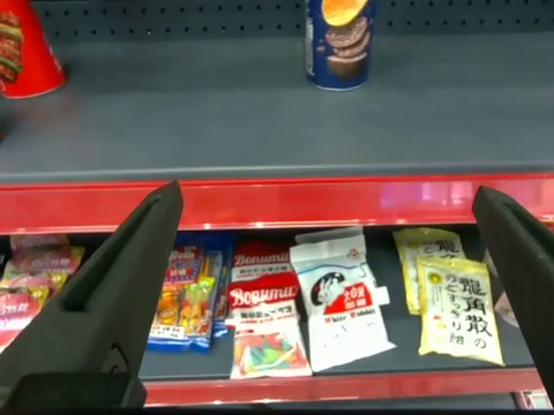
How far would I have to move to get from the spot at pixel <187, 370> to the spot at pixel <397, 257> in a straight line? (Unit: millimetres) 438 millimetres
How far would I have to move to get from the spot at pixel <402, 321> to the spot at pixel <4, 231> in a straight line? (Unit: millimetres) 579 millimetres
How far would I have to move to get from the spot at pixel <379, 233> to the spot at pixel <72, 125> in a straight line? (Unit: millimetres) 599 millimetres
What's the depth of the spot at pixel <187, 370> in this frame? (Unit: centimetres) The depth is 61.3 centimetres.
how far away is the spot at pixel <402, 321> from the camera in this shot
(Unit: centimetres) The spot at pixel <402, 321> sits about 64.8 centimetres away.
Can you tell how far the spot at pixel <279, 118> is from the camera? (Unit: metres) Estimated at 0.362 metres.
